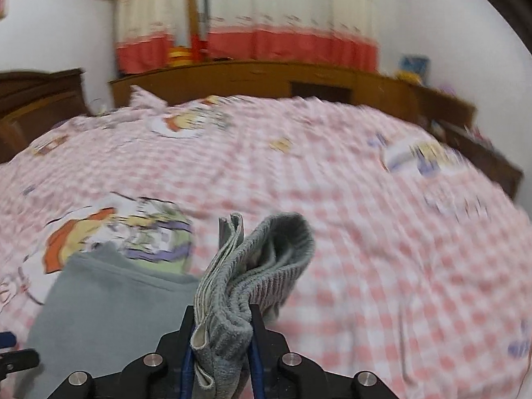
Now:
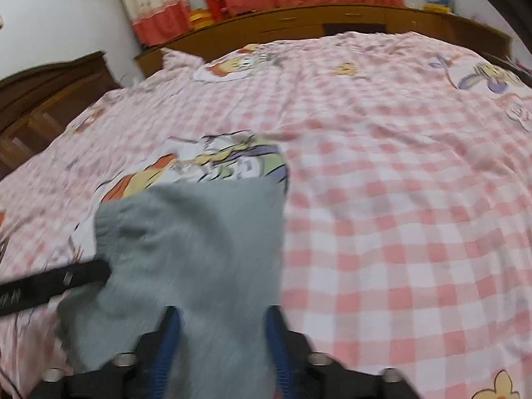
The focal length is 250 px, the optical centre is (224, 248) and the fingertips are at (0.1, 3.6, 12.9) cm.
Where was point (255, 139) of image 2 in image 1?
[175, 213]
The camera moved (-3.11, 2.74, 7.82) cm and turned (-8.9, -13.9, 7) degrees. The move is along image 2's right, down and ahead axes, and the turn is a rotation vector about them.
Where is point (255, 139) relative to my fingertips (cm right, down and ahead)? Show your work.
In image 1: (175, 213)
Lens distortion: too large to triangulate
Depth by eye ≈ 27.9 cm
Right of the camera ≈ 3.7 cm
Down from the camera ≈ -13.2 cm
From the fingertips = (right, down, depth) - fingertips = (3.7, -13.2, 27.9) - (0.1, 3.6, 12.9) = (3.6, -16.8, 15.0) cm
Between the fingers? no
